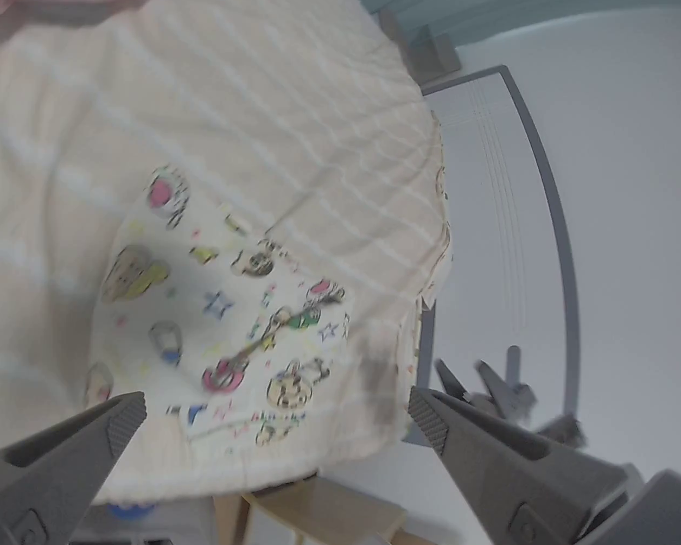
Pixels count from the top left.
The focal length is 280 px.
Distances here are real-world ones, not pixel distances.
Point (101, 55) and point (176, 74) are 8 cm apart.
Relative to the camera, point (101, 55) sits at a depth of 15 cm.
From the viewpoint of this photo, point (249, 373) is 25 cm away.
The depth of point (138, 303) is 17 cm.
